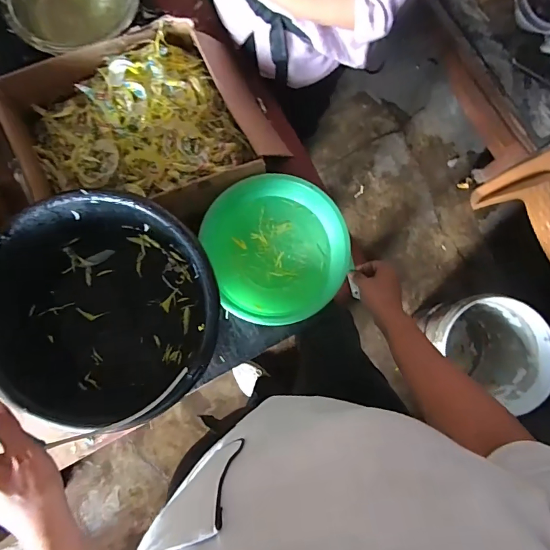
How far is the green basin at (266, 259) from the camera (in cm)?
64.9
